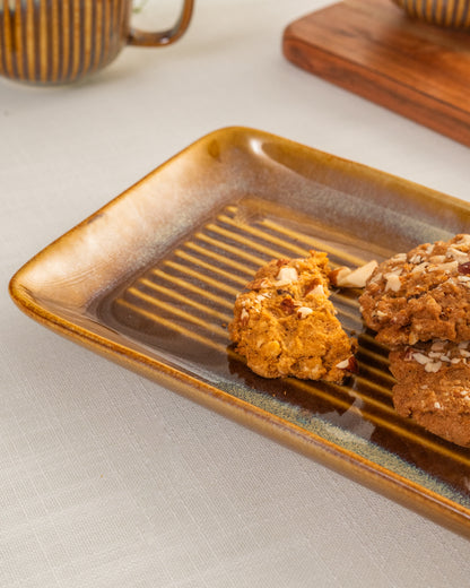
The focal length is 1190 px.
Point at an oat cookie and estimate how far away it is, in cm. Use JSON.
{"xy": [292, 322], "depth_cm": 40.2}
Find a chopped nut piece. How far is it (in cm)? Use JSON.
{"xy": [355, 276], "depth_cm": 43.0}
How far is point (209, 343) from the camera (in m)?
0.412
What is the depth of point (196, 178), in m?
0.475
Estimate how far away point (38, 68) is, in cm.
55.1
